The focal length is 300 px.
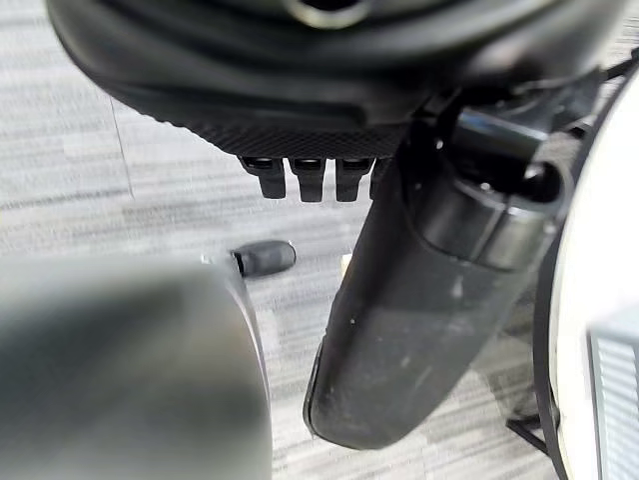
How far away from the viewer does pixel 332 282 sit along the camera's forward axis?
61.4cm

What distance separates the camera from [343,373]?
66 millimetres

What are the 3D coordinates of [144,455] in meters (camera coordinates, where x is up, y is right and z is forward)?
(-0.044, -0.041, 0.065)

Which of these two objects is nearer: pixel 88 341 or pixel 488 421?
pixel 88 341

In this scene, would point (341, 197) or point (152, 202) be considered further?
point (152, 202)

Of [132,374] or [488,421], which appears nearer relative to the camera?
[132,374]

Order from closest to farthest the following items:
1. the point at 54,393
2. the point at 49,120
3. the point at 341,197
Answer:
1. the point at 54,393
2. the point at 341,197
3. the point at 49,120

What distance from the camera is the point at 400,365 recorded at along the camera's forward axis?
2.41 inches

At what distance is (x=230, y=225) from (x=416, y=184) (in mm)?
558

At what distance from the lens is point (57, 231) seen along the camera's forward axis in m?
0.511

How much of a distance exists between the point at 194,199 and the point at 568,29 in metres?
0.594

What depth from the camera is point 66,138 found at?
0.512 meters

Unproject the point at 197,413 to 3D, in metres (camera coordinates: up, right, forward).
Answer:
(-0.043, -0.037, 0.080)

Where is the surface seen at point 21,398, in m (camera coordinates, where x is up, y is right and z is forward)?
(-0.033, -0.070, 0.065)

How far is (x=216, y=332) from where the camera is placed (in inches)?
4.61

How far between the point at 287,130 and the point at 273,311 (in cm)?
55.5

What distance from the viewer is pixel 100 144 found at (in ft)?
1.717

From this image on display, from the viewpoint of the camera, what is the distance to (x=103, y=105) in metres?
0.524

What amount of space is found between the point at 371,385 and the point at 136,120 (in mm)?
647

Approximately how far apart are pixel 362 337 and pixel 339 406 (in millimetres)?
24

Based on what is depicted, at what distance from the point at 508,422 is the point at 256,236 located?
750 millimetres

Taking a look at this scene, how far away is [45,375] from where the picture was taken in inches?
2.93

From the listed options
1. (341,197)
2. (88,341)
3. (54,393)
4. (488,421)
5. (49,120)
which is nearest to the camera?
(54,393)
